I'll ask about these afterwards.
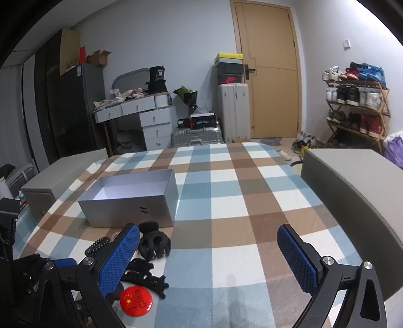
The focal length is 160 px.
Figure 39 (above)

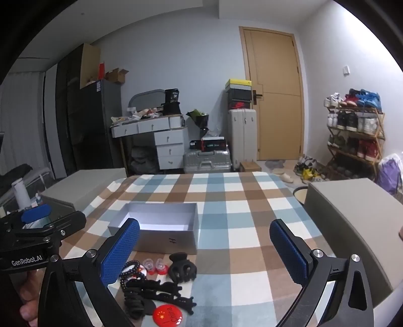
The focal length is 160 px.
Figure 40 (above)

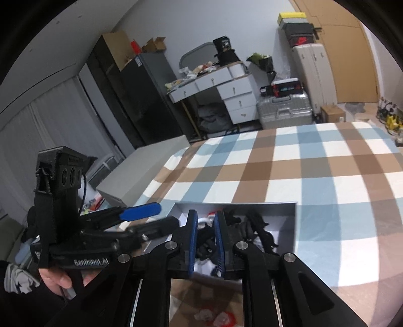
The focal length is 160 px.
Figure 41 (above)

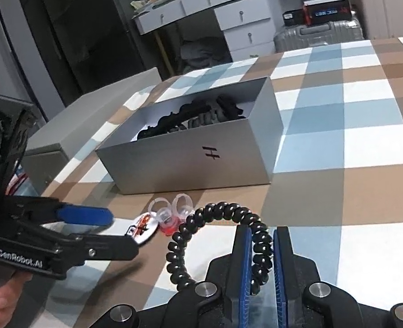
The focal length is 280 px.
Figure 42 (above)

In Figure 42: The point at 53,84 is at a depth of 2629 mm.
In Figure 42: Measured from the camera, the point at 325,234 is 166 mm away.
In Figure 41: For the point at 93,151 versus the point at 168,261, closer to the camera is the point at 168,261.
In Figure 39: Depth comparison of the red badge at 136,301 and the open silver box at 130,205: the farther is the open silver box.
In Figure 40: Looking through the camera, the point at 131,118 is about 1659 mm away.
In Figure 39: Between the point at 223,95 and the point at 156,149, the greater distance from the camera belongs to the point at 156,149.
